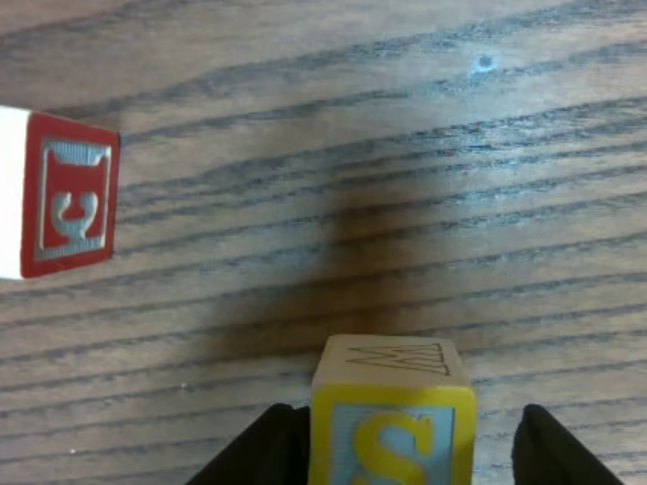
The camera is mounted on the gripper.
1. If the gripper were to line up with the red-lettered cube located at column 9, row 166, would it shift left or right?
left
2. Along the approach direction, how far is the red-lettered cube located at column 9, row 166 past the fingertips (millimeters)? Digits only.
10
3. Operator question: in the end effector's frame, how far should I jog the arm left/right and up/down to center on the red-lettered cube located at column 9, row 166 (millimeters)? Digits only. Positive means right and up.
-64, 50
